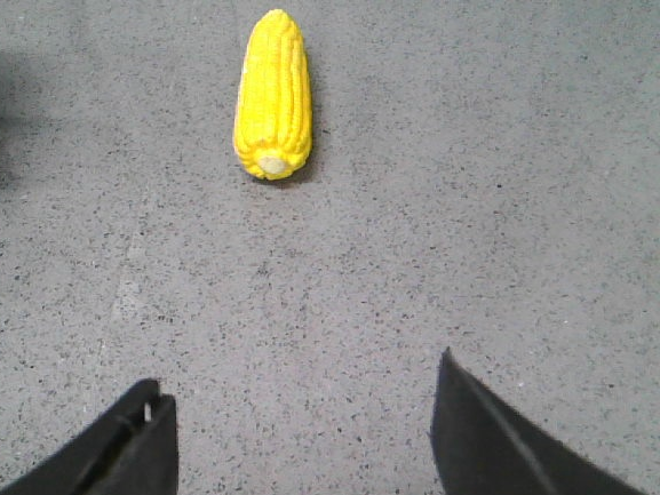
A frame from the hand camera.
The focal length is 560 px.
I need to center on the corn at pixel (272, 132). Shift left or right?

left

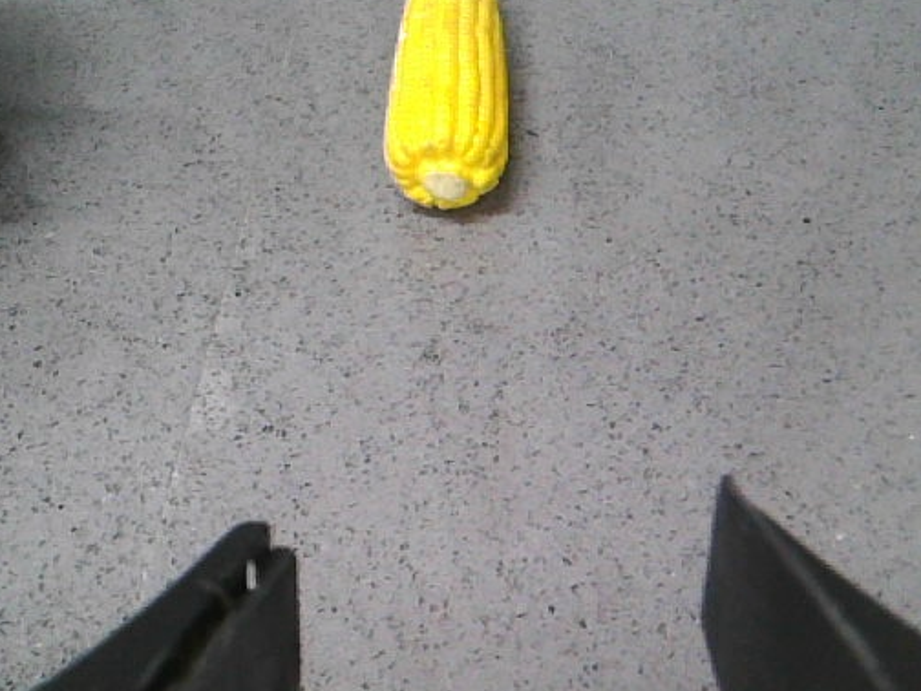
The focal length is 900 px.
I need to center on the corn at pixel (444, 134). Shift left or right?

left

